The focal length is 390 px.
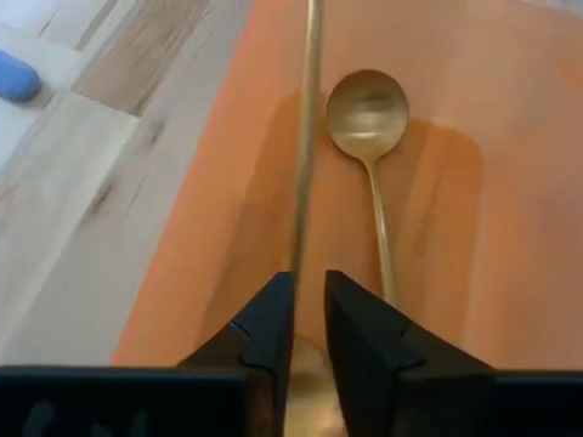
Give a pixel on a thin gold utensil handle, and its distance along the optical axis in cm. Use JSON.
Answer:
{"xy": [306, 134], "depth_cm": 18.3}

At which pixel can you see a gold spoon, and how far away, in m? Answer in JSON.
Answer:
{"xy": [368, 121], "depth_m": 0.176}

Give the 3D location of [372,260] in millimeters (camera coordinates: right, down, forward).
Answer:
(34, 18, 169)

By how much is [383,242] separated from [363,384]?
0.333ft

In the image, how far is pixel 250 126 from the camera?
0.595ft

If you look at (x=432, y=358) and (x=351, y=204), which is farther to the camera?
(x=351, y=204)

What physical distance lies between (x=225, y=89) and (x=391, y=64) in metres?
0.08

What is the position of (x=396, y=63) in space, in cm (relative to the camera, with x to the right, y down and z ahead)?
(5.2, -7.7, 19.7)

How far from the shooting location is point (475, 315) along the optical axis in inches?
6.54

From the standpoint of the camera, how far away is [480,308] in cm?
16.7

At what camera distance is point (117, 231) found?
0.541 feet

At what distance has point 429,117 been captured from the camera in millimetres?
193

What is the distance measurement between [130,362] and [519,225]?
6.90 inches

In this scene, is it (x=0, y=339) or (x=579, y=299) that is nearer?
(x=0, y=339)

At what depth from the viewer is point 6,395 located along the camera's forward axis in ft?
0.11

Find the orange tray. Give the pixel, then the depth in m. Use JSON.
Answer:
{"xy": [518, 182], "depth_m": 0.186}

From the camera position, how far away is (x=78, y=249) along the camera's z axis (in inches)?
6.34

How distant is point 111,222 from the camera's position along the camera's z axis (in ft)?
0.54

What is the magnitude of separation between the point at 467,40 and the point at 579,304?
0.14 metres
